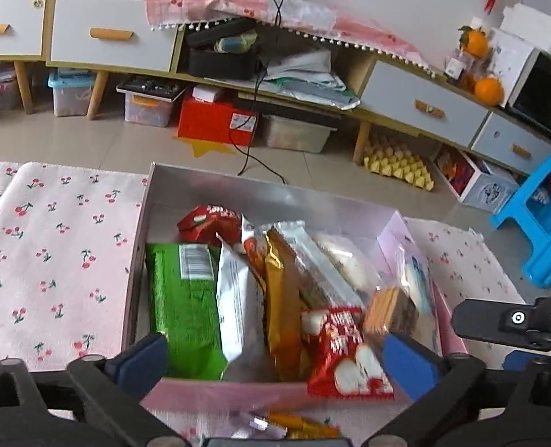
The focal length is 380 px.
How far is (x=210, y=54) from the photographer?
89.8 centimetres

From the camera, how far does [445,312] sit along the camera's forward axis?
28.4 cm

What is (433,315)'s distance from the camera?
0.861 ft

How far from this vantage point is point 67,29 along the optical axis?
2.593 feet

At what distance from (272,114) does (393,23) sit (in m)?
0.57

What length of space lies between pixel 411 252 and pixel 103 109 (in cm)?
105.6

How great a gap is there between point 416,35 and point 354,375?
130.0 cm

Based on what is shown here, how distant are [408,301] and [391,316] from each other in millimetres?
25

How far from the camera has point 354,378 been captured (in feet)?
0.64

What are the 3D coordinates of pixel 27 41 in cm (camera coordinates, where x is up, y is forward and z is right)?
(52.0, 78.2, -68.2)

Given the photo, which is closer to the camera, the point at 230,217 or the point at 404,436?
the point at 404,436

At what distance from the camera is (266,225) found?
33.5 centimetres

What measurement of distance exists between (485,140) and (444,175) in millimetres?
276

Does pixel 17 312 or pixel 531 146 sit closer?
pixel 17 312

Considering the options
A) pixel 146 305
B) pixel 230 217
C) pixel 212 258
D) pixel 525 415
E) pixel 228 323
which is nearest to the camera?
pixel 525 415

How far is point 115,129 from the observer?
1.01 meters

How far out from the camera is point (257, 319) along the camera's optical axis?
20.6cm

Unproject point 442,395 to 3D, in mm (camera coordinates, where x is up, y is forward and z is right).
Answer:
(-38, 72, 38)

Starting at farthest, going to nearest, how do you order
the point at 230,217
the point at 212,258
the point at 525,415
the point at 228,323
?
the point at 230,217 → the point at 212,258 → the point at 228,323 → the point at 525,415

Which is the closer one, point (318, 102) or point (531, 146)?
point (318, 102)

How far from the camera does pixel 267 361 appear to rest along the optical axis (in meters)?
0.20

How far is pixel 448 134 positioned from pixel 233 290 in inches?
46.02

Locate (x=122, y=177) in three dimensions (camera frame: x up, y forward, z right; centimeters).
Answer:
(4.7, 34.7, -15.0)
